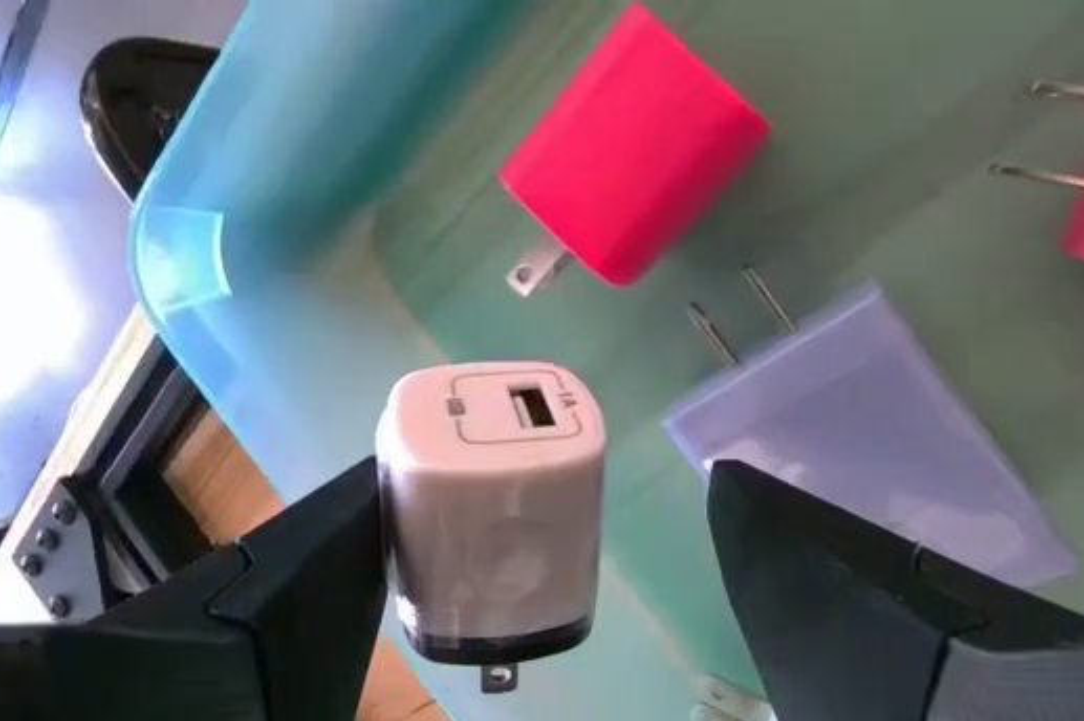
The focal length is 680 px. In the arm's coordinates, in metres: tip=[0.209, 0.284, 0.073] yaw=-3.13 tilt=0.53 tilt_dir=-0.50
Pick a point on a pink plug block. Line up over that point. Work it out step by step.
Pink plug block: at (640, 143)
Spot straight below the gripper: (553, 502)
Error right in the image: about 0.008 m
Error up in the image: about 0.060 m
Image right, in the arm's axes = (cos(yaw), sin(yaw)) = (cos(-3.13), sin(-3.13)) = (-1.000, -0.012)
Image up, in the arm's axes = (-sin(yaw), cos(yaw)) = (0.012, -1.000)
Move = error right * image right + error up * image up = 0.008 * (-1.000, -0.012) + 0.060 * (0.012, -1.000) = (-0.007, -0.060) m
Target = tip + move = (0.209, 0.284) + (-0.007, -0.060) = (0.202, 0.224) m
Distance to move = sqrt((-0.007)^2 + (-0.060)^2) = 0.060 m
Lined up already (within 0.02 m)? 0.060 >= 0.02, so no
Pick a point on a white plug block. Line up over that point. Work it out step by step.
White plug block: at (491, 504)
Spot straight below the gripper: (553, 502)
Error right in the image: about 0.003 m
Error up in the image: about 0.007 m
Image right, in the arm's axes = (cos(yaw), sin(yaw)) = (cos(-3.13), sin(-3.13)) = (-1.000, -0.012)
Image up, in the arm's axes = (-sin(yaw), cos(yaw)) = (0.012, -1.000)
Move = error right * image right + error up * image up = 0.003 * (-1.000, -0.012) + 0.007 * (0.012, -1.000) = (-0.003, -0.007) m
Target = tip + move = (0.209, 0.284) + (-0.003, -0.007) = (0.206, 0.277) m
Distance to move = sqrt((-0.003)^2 + (-0.007)^2) = 0.008 m
Lined up already (within 0.02 m)? 0.008 < 0.02, so yes
